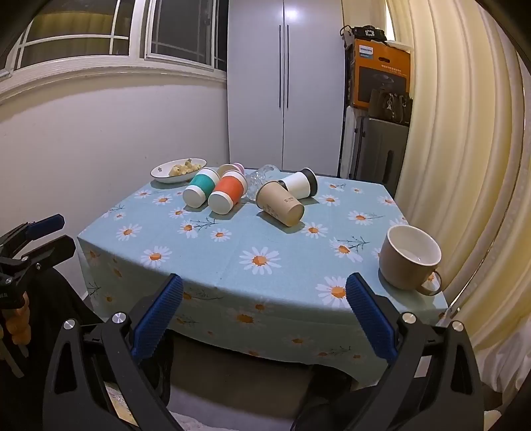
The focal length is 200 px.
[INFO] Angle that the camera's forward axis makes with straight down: 59 deg
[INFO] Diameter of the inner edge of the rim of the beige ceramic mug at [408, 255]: 9.3 cm
